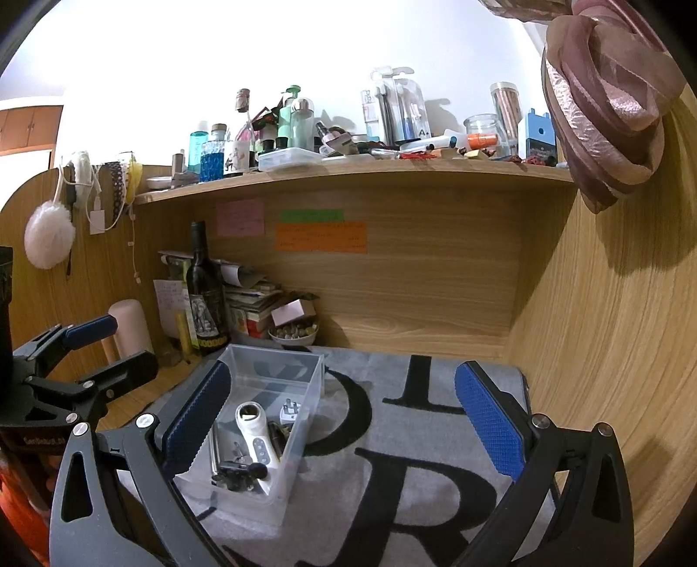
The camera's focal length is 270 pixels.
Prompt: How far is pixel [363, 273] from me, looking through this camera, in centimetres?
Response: Pixel [363, 273] sits about 56 cm away.

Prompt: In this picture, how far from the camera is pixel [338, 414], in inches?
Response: Close to 15 in.

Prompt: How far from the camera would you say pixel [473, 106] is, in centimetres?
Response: Around 41 cm.

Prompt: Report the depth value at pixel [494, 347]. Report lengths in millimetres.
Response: About 511 mm from the camera.

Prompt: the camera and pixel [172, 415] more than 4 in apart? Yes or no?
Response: no

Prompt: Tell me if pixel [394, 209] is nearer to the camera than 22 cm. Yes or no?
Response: no

